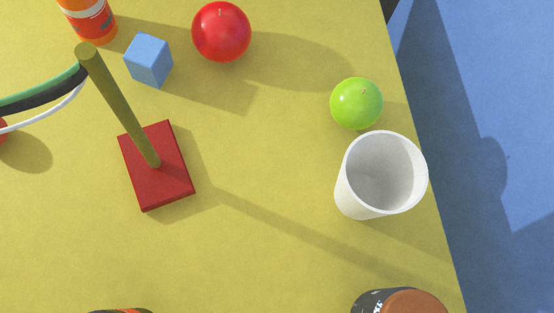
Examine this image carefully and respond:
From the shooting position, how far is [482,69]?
22.35 inches

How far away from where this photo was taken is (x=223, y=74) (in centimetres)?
54.1

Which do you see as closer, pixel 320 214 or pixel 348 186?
pixel 348 186

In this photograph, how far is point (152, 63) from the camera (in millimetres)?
480

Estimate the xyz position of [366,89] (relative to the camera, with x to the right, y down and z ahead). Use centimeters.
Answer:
(10.0, -7.5, 48.5)

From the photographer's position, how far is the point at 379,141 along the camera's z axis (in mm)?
437

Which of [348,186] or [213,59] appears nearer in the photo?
[348,186]

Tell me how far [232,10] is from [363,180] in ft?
0.812

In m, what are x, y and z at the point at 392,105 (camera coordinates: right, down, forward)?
(0.145, -0.063, 0.545)

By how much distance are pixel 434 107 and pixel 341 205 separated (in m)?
0.327

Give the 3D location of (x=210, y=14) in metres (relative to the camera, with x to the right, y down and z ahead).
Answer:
(-0.075, -0.161, 0.491)

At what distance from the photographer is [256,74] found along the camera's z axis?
544mm

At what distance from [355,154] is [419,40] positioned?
0.367 metres

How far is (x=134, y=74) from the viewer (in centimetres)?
51.0

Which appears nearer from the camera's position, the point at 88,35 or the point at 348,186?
the point at 348,186

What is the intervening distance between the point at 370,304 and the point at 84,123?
0.371 metres

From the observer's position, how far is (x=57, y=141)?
49.7 cm

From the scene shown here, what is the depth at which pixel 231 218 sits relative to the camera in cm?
48.5

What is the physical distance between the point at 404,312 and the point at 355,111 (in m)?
0.217

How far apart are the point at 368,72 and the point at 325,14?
0.329 feet

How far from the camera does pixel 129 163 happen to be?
0.480 metres
